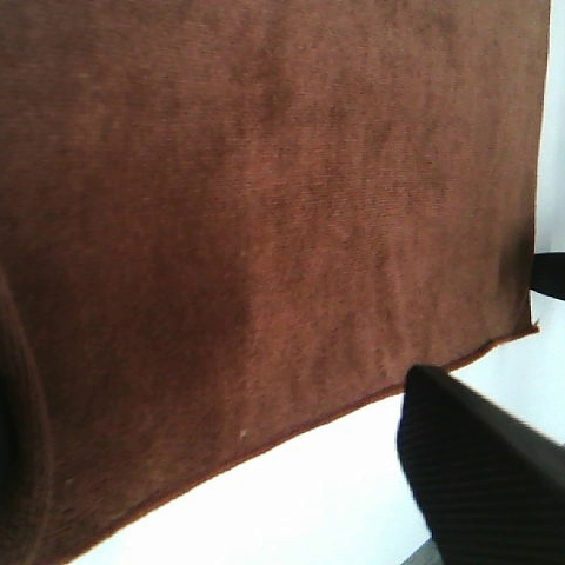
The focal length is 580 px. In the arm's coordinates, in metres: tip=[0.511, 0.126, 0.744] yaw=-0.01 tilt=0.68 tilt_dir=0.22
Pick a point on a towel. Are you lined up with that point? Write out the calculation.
Towel: pixel (230, 225)
Spot straight below the gripper: (127, 363)
Gap right in the image ≈ 0.037 m
Gap up in the image ≈ 0.031 m
Image right, in the arm's axes = (cos(yaw), sin(yaw)) = (cos(-0.01), sin(-0.01)) = (1.000, -0.010)
Image up, in the arm's axes = (-sin(yaw), cos(yaw)) = (0.010, 1.000)
Move = gap right × image right + gap up × image up = 0.037 × (1.000, -0.010) + 0.031 × (0.010, 1.000) = (0.037, 0.031) m
Goal = tip + move = (0.511, 0.126) + (0.037, 0.031) = (0.548, 0.157) m
Distance to move = √(0.037² + 0.031²) = 0.048 m
Lined up (within 0.02 m)? 0.048 ≥ 0.02, so no
